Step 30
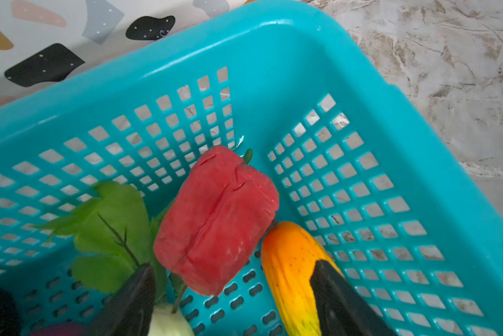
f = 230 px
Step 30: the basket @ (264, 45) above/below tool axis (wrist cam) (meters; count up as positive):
0.077
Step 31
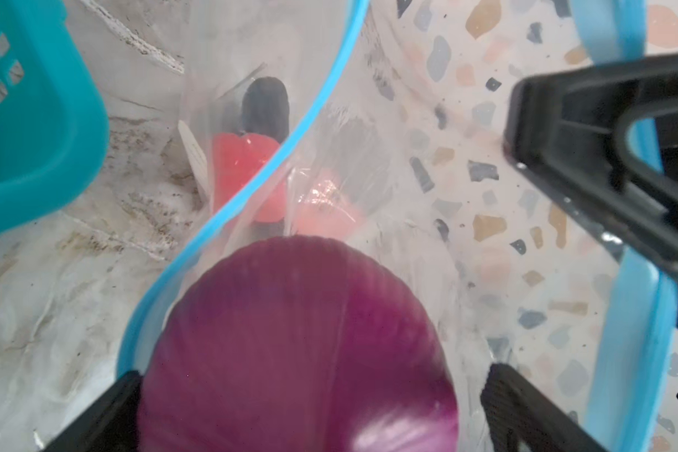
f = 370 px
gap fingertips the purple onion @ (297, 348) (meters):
0.032
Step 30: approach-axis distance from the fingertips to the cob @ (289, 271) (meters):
0.024
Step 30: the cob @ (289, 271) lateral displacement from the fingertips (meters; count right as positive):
0.032
